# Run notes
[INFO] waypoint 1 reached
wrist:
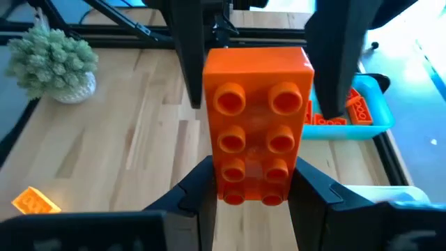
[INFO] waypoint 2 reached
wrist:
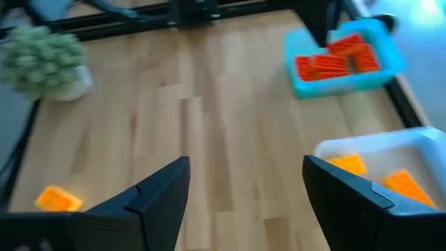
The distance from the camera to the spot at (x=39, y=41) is 15.4 inches.
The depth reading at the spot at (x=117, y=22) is 22.7 inches.
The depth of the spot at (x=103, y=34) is 22.4 inches.
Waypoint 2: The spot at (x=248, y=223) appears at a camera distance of 14.1 inches.
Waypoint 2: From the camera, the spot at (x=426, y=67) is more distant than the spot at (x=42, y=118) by 36.9 inches.
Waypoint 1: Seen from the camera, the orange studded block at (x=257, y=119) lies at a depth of 2.9 inches.
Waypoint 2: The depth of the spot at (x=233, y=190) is 15.0 inches.
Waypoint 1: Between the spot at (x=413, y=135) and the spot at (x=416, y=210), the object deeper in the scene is the spot at (x=413, y=135).
